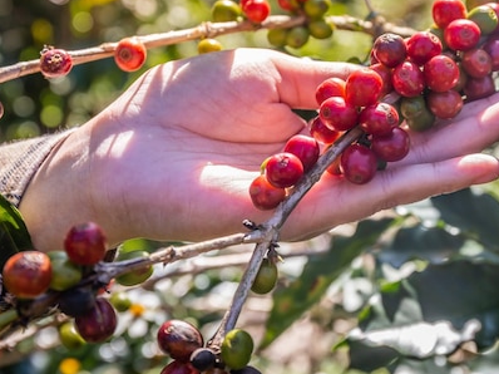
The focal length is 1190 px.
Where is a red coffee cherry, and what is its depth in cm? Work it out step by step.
Pixel: (26, 274)
Edge pixels: (5, 286), (50, 260)
Size in pixels = √((50 − 5)² + (286 − 260)²) = 52 px
Physical size ≈ 1.5 cm
Depth = focal length × physical size ÷ size in pixels = 1190 × 1.5 ÷ 52 = 34.3 cm
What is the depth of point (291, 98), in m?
0.510
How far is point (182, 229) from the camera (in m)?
0.471
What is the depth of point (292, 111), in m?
0.525
